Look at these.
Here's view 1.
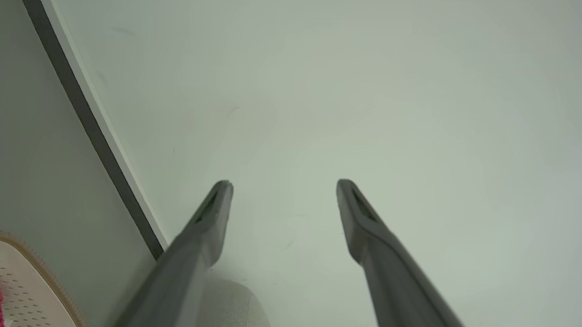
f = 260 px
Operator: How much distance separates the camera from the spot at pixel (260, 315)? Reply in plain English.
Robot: Around 66.3 centimetres.
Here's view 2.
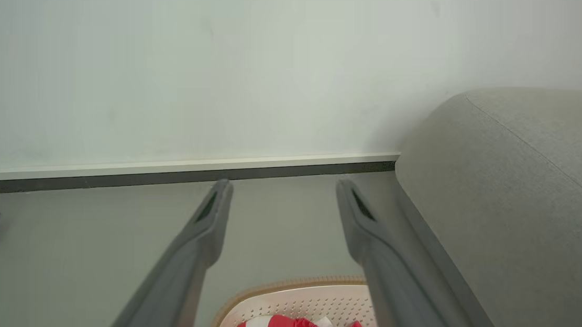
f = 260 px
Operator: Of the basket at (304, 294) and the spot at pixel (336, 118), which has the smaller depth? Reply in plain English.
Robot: Going with the basket at (304, 294).
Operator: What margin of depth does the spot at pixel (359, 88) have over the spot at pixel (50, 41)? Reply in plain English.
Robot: The spot at pixel (359, 88) is farther by 20.1 centimetres.
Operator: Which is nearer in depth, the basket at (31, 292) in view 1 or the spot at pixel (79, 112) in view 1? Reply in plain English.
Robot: The basket at (31, 292) in view 1, it seems.
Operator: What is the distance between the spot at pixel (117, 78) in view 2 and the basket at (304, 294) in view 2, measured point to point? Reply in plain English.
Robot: Best guess: 49.1 centimetres.
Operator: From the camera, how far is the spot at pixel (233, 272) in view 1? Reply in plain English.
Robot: Estimated at 82.2 centimetres.
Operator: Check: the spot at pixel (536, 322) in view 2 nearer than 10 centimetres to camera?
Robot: No
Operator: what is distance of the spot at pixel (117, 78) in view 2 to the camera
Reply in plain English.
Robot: Roughly 44.7 centimetres.
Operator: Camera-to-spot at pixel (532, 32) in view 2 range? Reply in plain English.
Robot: Somewhere near 58.3 centimetres.
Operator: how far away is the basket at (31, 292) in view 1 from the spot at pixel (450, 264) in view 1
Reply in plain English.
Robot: Straight line: 100.8 centimetres.
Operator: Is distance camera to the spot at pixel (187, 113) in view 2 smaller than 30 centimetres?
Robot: No
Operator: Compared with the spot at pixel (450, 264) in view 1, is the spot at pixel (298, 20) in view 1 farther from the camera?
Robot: No
